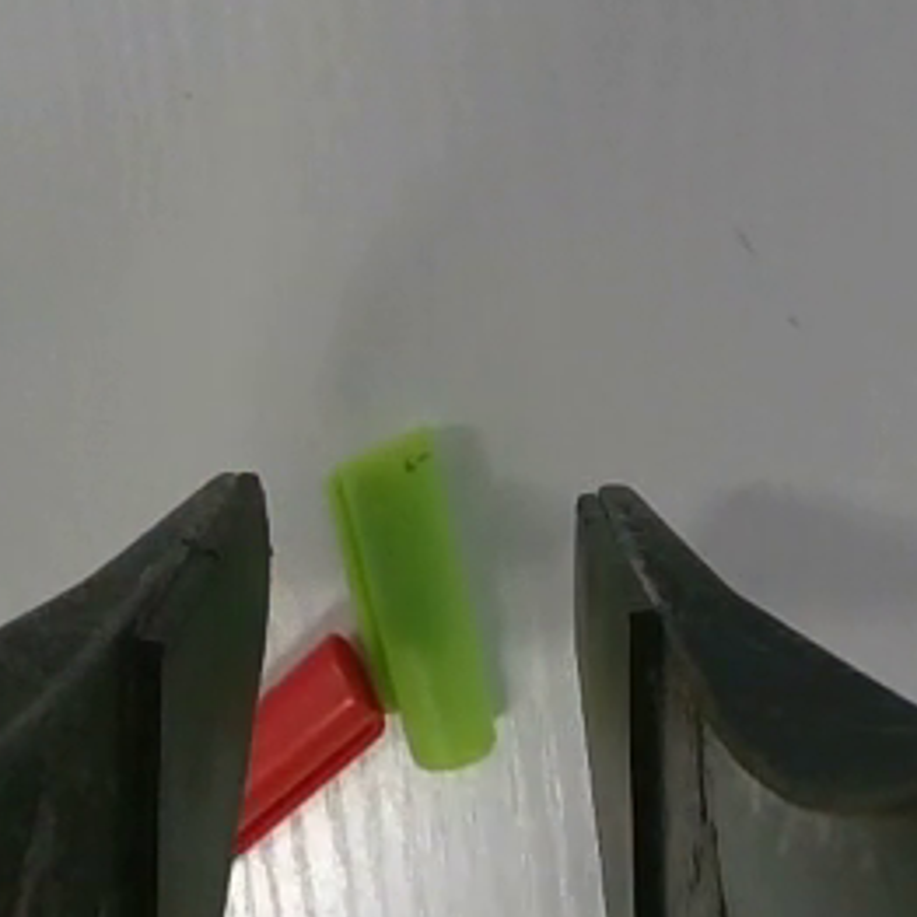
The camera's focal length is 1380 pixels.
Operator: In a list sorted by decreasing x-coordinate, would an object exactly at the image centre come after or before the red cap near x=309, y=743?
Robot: before
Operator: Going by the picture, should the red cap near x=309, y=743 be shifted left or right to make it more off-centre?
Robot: left
